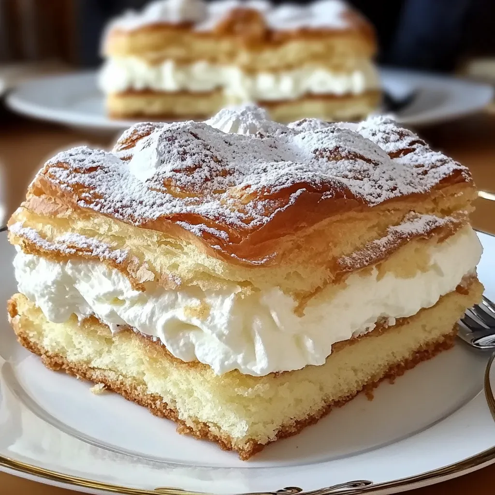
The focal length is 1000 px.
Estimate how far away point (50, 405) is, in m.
0.251
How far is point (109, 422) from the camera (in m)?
0.246
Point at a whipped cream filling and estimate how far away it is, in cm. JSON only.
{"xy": [242, 316], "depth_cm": 23.2}
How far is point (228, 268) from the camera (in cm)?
22.9
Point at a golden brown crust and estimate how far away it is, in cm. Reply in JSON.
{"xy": [265, 195], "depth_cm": 23.3}
